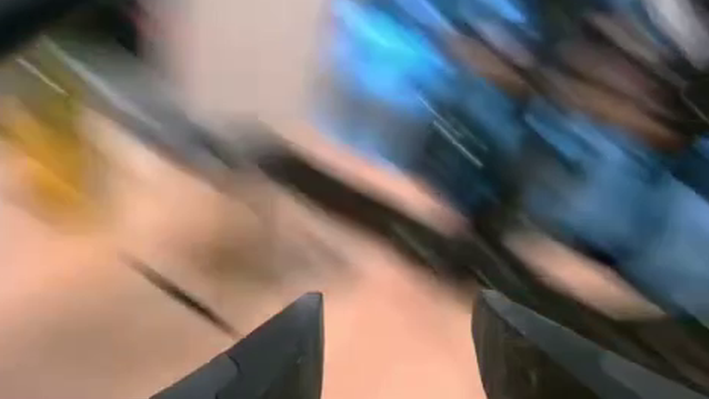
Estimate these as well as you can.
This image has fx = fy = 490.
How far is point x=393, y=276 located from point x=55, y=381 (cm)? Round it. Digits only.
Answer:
39
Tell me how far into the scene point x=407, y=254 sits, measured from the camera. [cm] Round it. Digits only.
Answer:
68
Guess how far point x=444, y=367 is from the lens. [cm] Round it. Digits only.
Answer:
51
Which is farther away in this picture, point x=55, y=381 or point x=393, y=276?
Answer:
point x=393, y=276
